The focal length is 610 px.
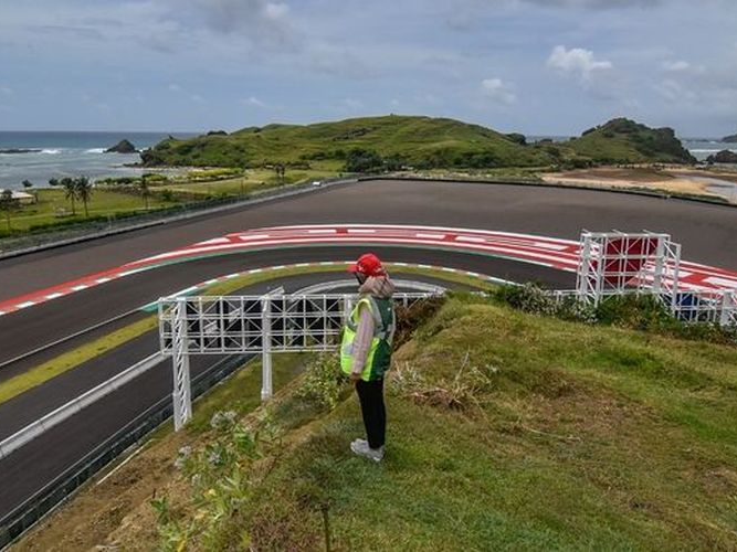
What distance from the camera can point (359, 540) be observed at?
617cm

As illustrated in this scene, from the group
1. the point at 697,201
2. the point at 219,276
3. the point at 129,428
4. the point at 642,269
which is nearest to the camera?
the point at 129,428

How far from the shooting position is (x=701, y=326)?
18.0 metres

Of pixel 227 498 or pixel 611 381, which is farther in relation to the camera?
pixel 611 381

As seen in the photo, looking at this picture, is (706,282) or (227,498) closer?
(227,498)

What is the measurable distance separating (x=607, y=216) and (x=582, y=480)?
48.7 meters

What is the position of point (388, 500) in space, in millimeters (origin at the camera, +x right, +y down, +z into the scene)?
(223, 2516, 6847)

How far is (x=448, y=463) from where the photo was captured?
7.94 m

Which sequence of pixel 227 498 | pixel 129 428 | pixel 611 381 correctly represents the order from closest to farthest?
1. pixel 227 498
2. pixel 611 381
3. pixel 129 428

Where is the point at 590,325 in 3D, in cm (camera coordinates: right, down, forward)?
(673, 149, 1852)

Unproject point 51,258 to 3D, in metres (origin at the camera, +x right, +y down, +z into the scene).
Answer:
(-19.32, -1.04, 37.37)

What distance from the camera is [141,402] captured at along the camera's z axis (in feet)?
66.5

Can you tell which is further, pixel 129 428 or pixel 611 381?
pixel 129 428

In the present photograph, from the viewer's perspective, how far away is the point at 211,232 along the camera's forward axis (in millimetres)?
45522

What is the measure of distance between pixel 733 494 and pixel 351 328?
19.1 feet

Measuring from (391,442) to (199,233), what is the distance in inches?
1542

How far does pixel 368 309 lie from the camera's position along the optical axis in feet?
22.4

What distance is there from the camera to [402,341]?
54.3 feet

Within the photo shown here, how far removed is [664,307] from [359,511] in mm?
16826

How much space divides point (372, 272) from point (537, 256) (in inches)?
1351

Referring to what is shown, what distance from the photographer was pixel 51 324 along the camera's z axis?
26.5m

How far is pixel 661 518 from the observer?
7.42 meters

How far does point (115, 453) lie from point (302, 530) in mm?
12141
